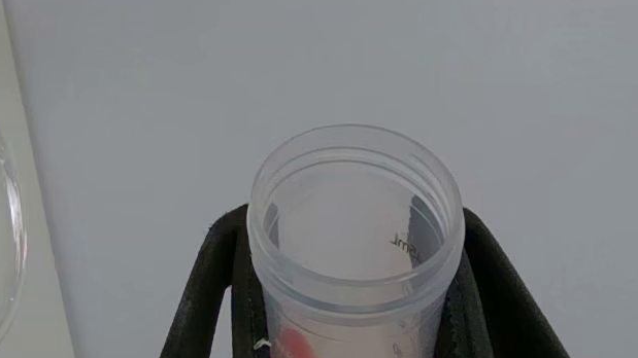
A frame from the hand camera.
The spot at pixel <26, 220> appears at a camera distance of 367mm.
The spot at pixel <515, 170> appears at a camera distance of 371mm.
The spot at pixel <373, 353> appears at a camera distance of 104mm.
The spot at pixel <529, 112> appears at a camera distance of 374mm.
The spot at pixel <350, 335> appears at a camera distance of 101mm.
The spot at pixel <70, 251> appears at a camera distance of 394mm.
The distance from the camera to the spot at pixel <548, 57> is 377mm.
